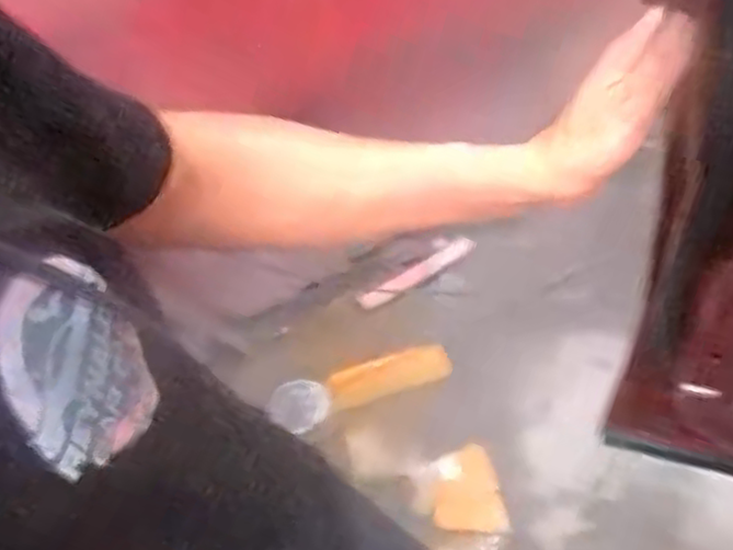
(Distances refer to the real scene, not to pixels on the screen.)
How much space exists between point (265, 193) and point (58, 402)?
24.2 centimetres

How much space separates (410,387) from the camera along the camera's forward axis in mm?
1477

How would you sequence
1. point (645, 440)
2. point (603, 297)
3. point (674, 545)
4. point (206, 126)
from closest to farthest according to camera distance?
point (206, 126) → point (645, 440) → point (674, 545) → point (603, 297)

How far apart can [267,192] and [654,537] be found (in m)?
1.102

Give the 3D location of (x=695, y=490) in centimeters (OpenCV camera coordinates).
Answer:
(58.5, 38.4, 131.9)

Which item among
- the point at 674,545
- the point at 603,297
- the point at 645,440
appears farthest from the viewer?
the point at 603,297

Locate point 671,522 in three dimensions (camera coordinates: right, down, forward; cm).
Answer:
(53.4, 43.3, 130.0)

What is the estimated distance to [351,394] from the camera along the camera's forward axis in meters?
1.475

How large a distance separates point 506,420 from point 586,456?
0.159m

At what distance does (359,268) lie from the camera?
61.52 inches

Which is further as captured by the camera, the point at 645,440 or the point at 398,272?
the point at 398,272

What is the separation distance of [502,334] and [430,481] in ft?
1.061

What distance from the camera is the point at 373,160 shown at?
48.7 cm

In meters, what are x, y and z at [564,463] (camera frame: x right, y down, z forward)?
(0.361, 0.344, 1.363)

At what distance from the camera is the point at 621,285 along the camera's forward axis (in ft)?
4.712

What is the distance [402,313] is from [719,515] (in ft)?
2.255

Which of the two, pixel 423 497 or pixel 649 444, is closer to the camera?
pixel 649 444

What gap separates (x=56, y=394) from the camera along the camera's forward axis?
0.874 feet

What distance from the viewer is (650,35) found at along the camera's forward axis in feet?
1.442

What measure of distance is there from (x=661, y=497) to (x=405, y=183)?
1.079 m

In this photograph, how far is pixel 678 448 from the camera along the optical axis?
37.89 inches

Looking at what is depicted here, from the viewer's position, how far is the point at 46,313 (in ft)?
0.899

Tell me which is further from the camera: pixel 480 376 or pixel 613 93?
pixel 480 376
